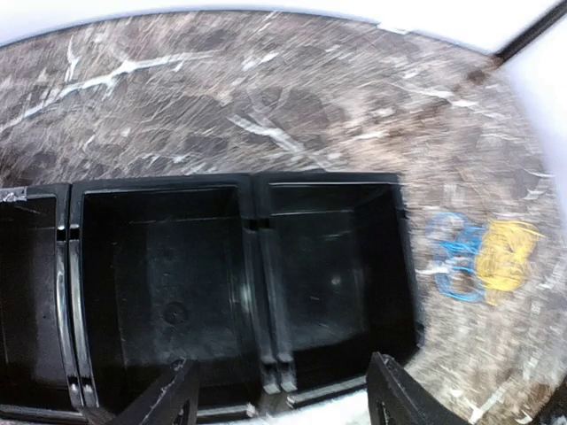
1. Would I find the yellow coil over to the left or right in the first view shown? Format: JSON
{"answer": "right"}
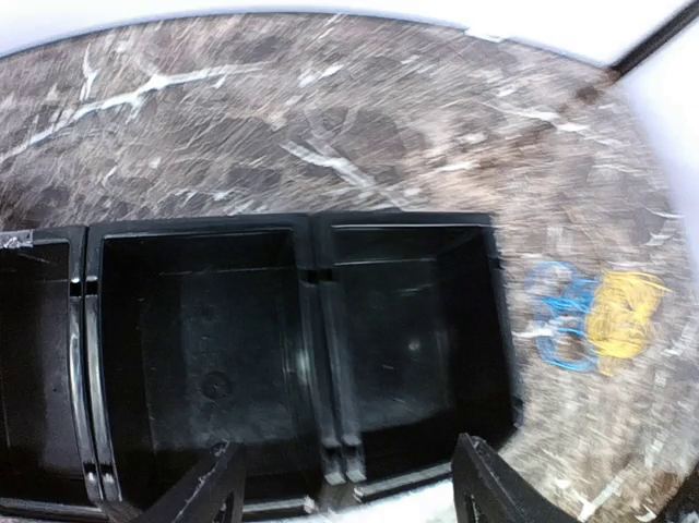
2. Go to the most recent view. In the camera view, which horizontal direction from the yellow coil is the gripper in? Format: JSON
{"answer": "left"}
